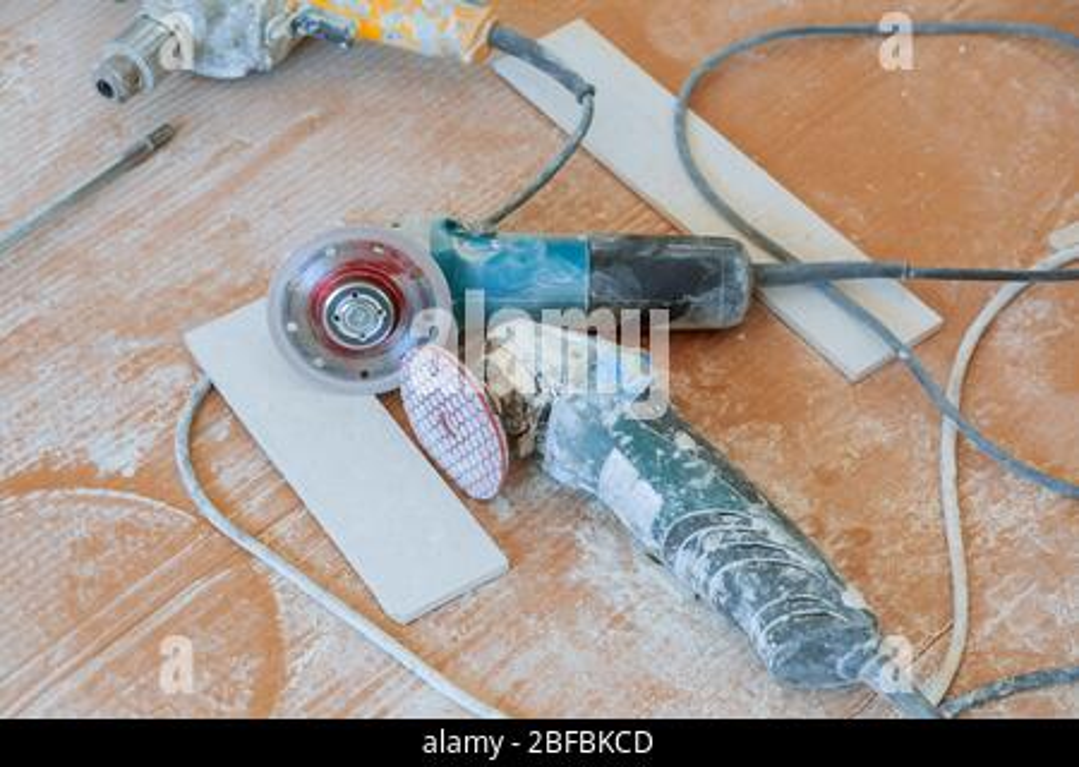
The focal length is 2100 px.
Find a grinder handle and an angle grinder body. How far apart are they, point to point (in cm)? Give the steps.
Grinder handle: at (672, 279), depth: about 132.8 cm
Angle grinder body: at (485, 286), depth: about 132.2 cm
Gap in the image plane: about 11.8 cm
Depth gap = 132.8 - 132.2 = 0.6 cm
Distance = sqrt(gap in the image plane^2 + depth gap^2) = sqrt(11.8^2 + 0.6^2) = 11.8 cm
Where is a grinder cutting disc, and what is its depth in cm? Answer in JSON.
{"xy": [358, 307], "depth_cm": 129.3}
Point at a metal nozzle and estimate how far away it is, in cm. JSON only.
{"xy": [133, 61], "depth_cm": 142.7}
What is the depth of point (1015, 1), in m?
1.561
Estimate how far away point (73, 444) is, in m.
1.320
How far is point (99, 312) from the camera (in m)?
1.377
